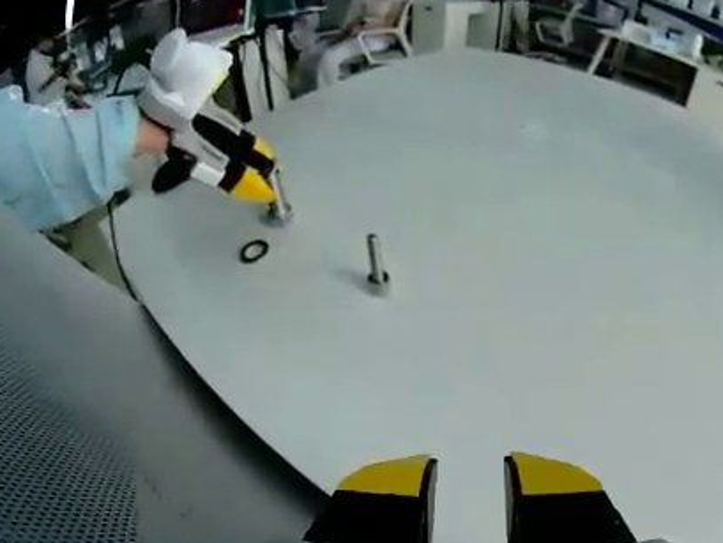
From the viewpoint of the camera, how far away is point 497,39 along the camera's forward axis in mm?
3318

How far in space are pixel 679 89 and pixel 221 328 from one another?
16.005 feet

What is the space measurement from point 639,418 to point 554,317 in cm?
11.4

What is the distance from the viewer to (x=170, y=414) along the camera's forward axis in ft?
0.914

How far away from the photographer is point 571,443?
0.209 metres

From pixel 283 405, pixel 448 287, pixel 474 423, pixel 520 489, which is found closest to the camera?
pixel 520 489

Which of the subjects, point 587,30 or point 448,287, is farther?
point 587,30

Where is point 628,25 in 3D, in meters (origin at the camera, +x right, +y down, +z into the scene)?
(1.930, -2.056, 1.938)

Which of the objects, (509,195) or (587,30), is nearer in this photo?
(509,195)

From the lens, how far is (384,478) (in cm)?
8.6

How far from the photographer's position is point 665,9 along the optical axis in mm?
2548

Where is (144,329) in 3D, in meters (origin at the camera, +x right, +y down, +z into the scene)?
(-0.243, 0.057, 0.357)

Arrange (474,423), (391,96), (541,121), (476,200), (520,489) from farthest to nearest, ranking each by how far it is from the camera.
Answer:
(391,96), (541,121), (476,200), (474,423), (520,489)

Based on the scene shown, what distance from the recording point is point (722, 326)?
23.7 centimetres

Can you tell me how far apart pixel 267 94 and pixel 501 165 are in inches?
88.39

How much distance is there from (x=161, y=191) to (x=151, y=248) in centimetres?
16.4

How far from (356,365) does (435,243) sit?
0.155 metres

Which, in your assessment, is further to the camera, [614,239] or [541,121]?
[541,121]

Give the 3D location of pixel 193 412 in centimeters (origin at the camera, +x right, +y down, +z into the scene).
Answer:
(-14.8, 11.2, 27.8)

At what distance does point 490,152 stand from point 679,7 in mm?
4910

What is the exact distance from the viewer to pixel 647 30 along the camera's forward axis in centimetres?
181.7

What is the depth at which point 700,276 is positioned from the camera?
28.6 cm

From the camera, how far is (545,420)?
0.226m
